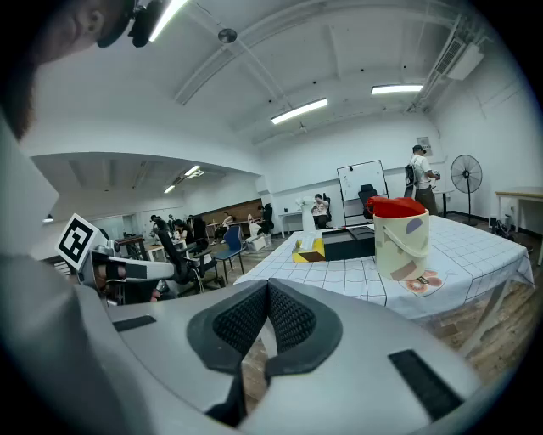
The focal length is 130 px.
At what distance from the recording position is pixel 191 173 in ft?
14.085

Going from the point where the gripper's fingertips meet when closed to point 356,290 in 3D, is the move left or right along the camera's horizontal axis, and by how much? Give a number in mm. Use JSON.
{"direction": "right", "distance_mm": 253}

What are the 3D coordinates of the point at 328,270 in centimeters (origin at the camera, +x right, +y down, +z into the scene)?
(21.9, 20.9, 43.5)

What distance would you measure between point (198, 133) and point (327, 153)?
338.8 centimetres

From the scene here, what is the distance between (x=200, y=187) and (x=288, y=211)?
15.364 ft

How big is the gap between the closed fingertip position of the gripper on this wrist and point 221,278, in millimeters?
1938

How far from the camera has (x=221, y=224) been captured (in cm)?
556.1

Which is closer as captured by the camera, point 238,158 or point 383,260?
point 383,260

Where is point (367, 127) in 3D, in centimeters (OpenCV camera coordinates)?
(274.8, -245.9, 267.6)

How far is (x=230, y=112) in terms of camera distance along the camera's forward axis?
8.337 feet

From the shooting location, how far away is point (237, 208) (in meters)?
5.137

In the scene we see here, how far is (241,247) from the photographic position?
205.8 centimetres

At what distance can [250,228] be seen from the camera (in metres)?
3.987

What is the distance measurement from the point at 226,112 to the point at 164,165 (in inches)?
132.63

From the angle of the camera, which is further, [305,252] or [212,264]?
[212,264]

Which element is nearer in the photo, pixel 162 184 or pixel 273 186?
pixel 273 186

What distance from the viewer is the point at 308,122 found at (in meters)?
3.191

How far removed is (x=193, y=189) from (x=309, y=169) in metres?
5.688

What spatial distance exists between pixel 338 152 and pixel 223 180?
455.3 cm

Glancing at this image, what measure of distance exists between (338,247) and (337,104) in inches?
150.87

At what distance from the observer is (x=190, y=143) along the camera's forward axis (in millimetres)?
2056

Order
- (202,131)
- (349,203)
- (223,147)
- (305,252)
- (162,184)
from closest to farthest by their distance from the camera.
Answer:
(305,252) → (202,131) → (223,147) → (349,203) → (162,184)

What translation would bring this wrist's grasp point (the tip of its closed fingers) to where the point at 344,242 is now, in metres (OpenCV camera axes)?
(0.307, 0.059, 0.368)

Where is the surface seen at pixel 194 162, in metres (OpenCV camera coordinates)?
(-1.518, -1.052, 2.254)

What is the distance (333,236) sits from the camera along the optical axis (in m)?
0.630

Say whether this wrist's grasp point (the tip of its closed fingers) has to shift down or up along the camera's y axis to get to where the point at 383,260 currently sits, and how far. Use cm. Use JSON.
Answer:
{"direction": "down", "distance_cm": 8.6}

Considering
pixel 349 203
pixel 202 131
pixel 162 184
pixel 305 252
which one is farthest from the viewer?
pixel 162 184
